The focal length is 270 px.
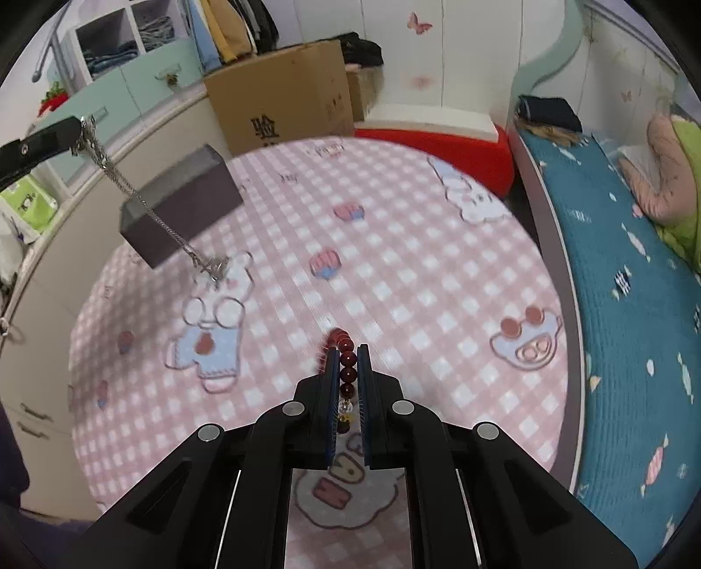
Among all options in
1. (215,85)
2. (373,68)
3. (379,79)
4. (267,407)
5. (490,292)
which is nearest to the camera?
(267,407)

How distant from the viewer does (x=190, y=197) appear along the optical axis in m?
0.248

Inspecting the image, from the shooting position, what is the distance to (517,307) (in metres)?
0.180

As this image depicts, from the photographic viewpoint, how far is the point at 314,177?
0.307 m

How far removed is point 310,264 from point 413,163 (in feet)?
0.613

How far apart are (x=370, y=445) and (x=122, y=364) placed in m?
0.273

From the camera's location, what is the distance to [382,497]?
0.412ft

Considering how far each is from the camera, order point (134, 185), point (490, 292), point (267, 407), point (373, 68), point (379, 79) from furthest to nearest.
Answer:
point (379, 79) → point (373, 68) → point (134, 185) → point (490, 292) → point (267, 407)

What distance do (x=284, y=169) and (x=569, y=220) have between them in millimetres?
794

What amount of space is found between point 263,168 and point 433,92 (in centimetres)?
132.3

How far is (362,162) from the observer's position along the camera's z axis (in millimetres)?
313

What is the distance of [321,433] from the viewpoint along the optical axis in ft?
0.236

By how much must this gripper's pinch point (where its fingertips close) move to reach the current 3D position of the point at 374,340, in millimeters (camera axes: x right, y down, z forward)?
(19, -3, 56)

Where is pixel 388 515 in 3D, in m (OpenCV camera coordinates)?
(0.025, 0.133, 0.118)

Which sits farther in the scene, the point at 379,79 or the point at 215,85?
the point at 379,79

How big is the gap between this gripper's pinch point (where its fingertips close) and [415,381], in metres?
0.060

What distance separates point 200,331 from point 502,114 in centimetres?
164.7

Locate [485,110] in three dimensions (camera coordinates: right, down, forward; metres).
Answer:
(0.763, -0.991, 1.090)

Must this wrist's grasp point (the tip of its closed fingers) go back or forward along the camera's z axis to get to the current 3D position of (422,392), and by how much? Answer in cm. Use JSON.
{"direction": "forward", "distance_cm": 3.1}

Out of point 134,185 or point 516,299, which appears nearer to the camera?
point 516,299

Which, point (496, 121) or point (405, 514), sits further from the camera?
point (496, 121)

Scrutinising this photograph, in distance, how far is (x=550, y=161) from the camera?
75.1 centimetres

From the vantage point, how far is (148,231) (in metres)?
0.236

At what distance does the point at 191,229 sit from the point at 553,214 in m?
0.927

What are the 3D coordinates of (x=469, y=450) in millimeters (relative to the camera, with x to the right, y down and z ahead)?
(36, 46, 63)

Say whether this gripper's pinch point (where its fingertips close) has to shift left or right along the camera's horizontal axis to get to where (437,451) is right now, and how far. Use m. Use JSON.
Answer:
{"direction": "right", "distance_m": 0.023}

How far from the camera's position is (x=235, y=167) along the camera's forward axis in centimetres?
36.7
